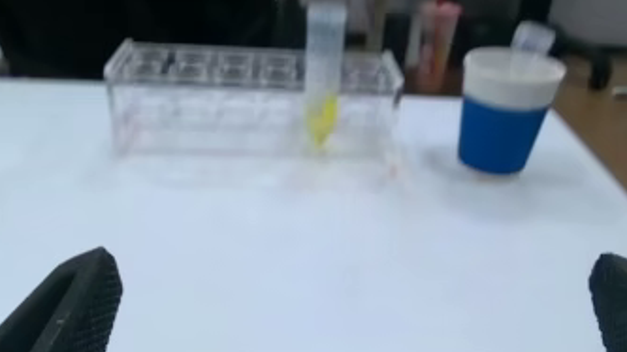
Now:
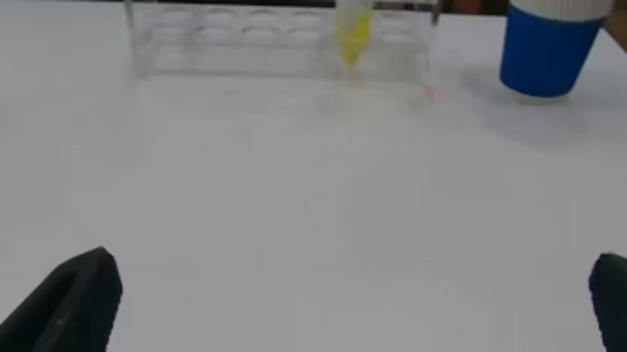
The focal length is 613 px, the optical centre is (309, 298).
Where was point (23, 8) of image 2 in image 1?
[9, 90]
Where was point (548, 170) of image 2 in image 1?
[503, 242]
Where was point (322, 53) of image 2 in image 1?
[292, 134]
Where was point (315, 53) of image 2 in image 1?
[285, 133]
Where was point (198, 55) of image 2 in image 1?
[175, 134]
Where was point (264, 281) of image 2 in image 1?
[237, 350]
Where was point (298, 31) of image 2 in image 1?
[270, 112]
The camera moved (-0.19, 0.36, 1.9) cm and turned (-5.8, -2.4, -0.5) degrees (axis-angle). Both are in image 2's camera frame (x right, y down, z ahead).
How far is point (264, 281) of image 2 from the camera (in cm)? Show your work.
In image 1: (237, 350)
Lens distortion: small
With the camera's turn undone = (237, 350) rotated by (5.8, 2.4, 0.5) degrees = (263, 287)
Shift in y = 287 − 281 = 6 px, too small to triangulate
Depth by eye ≈ 32.7 cm
